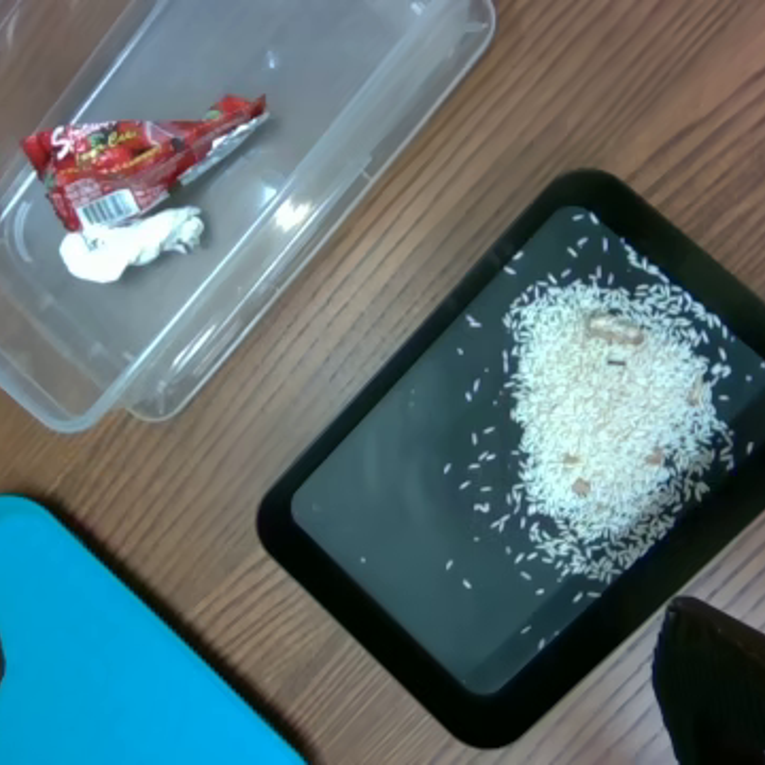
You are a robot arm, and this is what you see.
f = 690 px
### From fingertips to the black tray at (360, 551), what's the distance? Tell me briefly.
The distance separating the black tray at (360, 551) from the fingertips is 33.2 cm.

